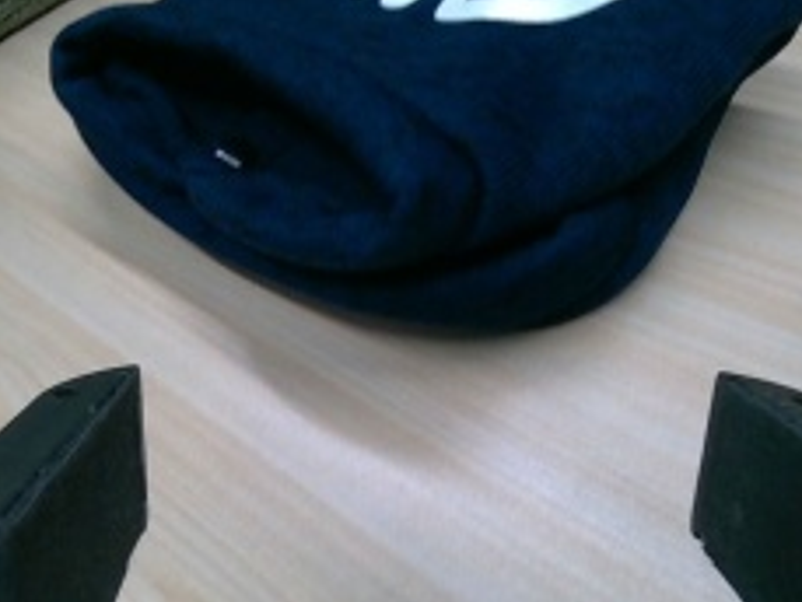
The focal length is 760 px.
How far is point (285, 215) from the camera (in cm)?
19.0
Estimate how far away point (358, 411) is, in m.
0.197
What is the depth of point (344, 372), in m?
0.205
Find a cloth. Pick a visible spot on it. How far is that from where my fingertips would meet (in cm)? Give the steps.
Where the fingertips would meet: at (405, 397), depth ≈ 11.2 cm
Cloth: at (429, 99), depth ≈ 18.7 cm
Ahead = object depth − fingertip depth = 18.7 − 11.2 = 7.5 cm
Right of the fingertips ≈ 1.2 cm
Down from the fingertips ≈ -6.9 cm
Total distance = √(ahead² + right² + down²) = √(7.5² + 1.2² + (-6.9)²) = 10.3 cm
